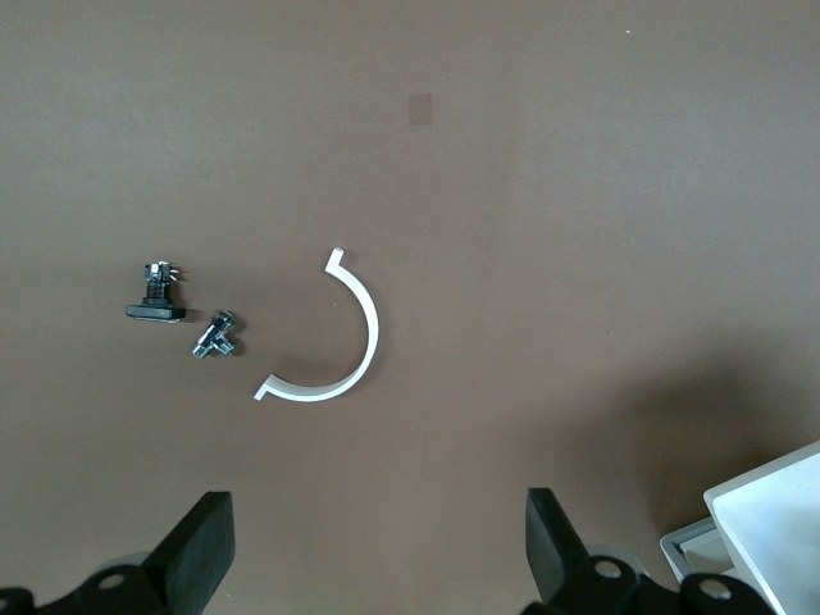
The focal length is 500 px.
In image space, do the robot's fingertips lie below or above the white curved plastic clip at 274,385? below
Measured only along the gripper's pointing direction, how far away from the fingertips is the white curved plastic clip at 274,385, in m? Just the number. 0.402
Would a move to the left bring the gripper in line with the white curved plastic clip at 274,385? yes
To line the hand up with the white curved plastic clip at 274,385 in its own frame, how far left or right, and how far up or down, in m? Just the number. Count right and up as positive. -0.150, -0.056
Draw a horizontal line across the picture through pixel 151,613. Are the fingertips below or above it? above
